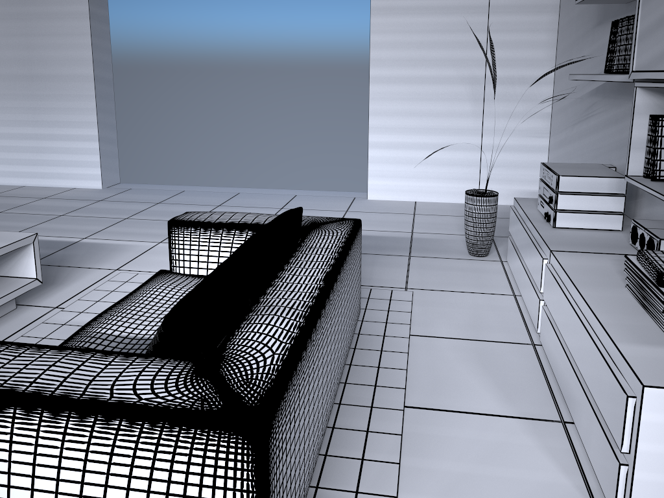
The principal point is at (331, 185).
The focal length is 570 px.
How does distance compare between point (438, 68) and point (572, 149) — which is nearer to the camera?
point (572, 149)

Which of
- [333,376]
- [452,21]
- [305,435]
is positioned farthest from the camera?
[452,21]

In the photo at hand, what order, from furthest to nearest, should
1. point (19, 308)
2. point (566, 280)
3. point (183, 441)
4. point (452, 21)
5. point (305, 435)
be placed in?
point (452, 21)
point (19, 308)
point (566, 280)
point (305, 435)
point (183, 441)

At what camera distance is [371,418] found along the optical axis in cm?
205

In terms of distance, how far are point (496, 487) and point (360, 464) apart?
1.36ft

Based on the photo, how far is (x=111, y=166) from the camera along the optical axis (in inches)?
247

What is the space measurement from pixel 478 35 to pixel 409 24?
64 cm

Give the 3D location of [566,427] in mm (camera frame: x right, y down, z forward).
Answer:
(822, 850, 2005)

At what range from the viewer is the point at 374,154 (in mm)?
5543

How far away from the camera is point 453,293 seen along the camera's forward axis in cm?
323

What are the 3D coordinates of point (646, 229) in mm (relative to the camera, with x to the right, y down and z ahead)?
(1342, 187, 2442)

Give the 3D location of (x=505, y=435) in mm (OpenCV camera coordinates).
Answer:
(596, 858, 1962)

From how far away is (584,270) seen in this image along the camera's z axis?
2.28 metres

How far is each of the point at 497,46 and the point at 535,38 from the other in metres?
0.33

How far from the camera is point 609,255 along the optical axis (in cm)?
246

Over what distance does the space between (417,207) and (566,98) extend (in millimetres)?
1576

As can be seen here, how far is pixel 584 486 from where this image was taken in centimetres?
172

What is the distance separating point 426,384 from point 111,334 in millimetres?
1214

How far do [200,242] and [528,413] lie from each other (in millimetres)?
1532

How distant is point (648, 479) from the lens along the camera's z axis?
1.48 meters

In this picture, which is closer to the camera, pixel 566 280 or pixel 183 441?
pixel 183 441

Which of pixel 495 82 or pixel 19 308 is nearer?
pixel 19 308

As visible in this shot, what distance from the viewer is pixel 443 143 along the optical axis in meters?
5.42
